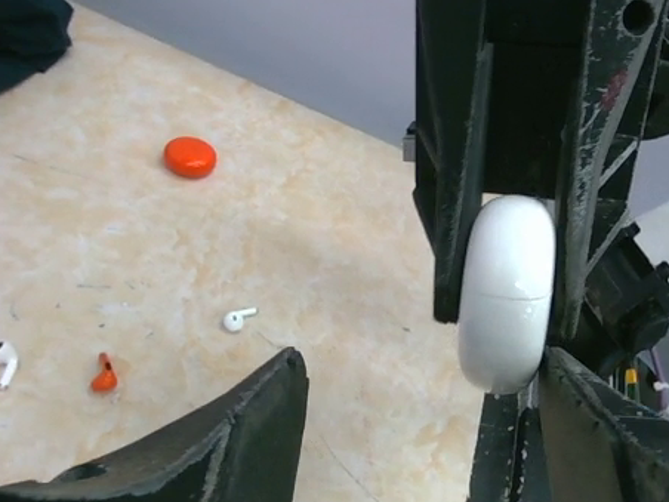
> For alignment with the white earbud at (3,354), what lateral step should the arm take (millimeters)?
Left 283 millimeters
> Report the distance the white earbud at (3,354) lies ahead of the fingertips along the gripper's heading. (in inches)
About 5.1 inches
